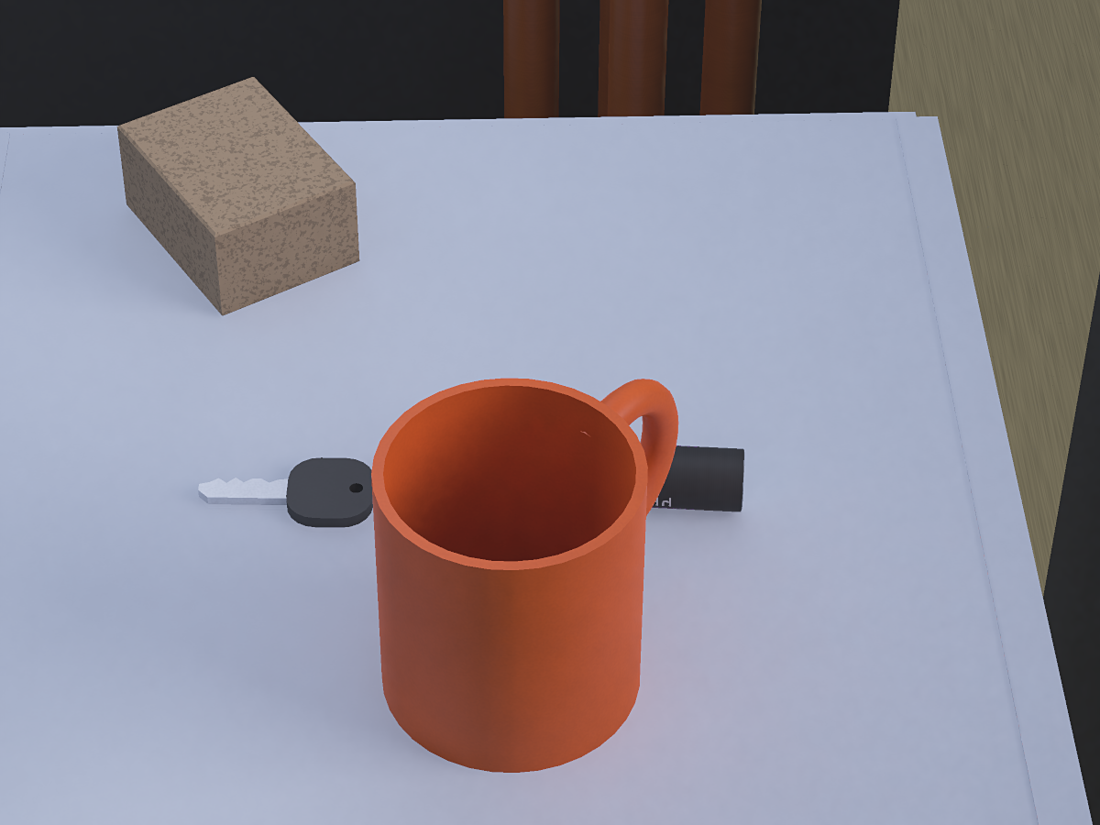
The depth of the mug seen at <526, 624> is 72.9 centimetres.
When the point at <593, 181> and the point at <902, 813> are compared by camera distance, the farther is the point at <593, 181>.
Seen from the camera, the key seen at <305, 492> lies at a depth of 83.9 centimetres.
